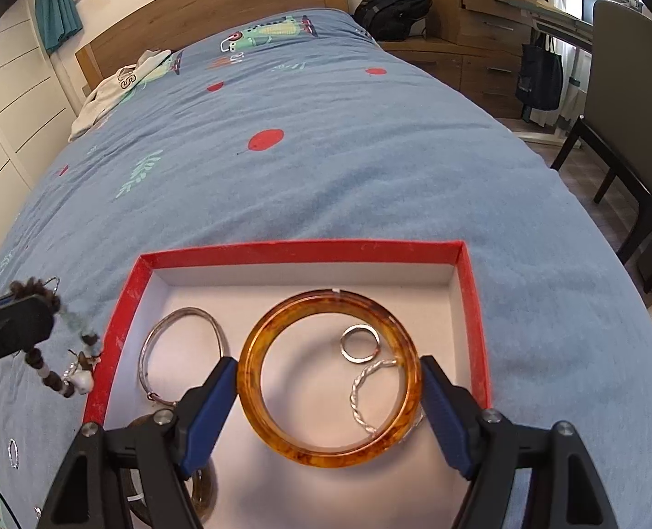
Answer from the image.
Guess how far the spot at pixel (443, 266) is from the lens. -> Approximately 5.4in.
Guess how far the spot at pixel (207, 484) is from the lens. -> Approximately 4.1in.
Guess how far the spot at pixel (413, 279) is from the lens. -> Approximately 5.8in.
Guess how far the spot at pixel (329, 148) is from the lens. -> Approximately 10.2in.
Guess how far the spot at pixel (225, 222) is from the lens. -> Approximately 8.5in.
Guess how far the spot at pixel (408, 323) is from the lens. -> Approximately 5.6in.
